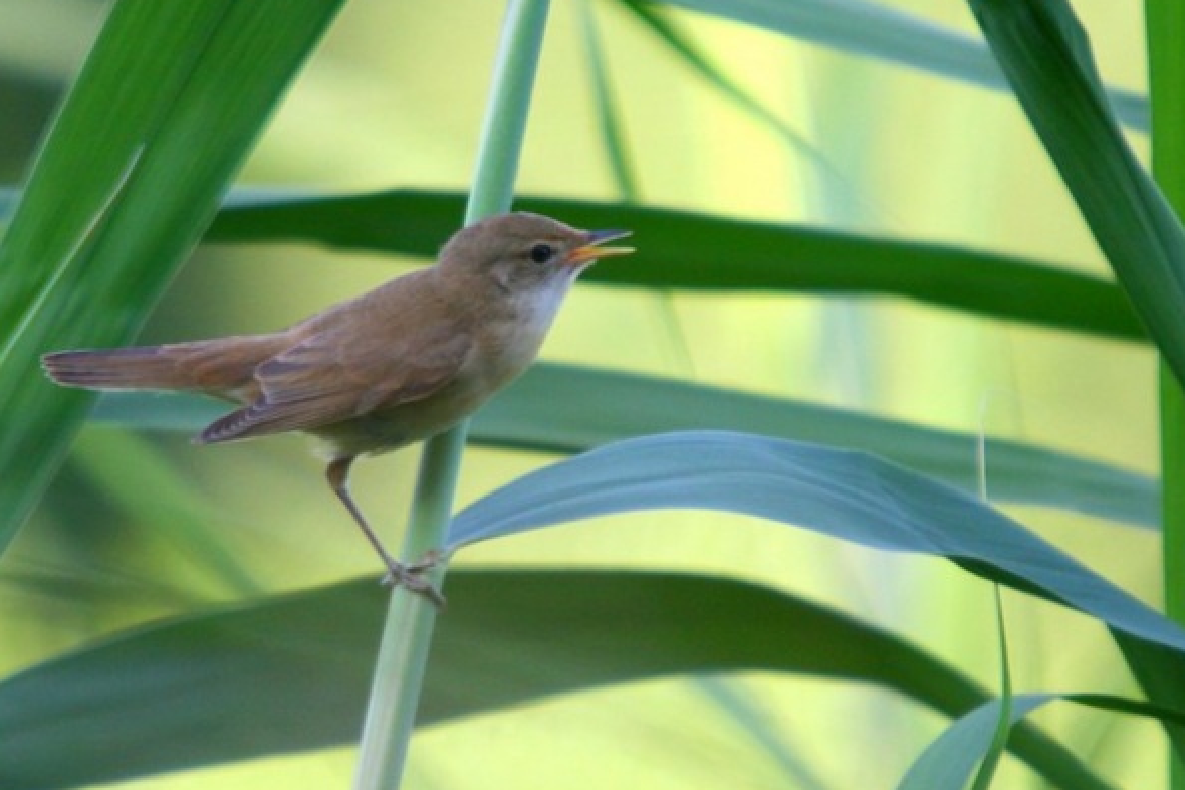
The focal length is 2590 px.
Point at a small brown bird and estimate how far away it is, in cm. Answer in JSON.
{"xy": [378, 352], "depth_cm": 56.5}
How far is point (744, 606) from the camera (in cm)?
47.4
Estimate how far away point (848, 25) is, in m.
0.518
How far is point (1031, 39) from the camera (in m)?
0.410
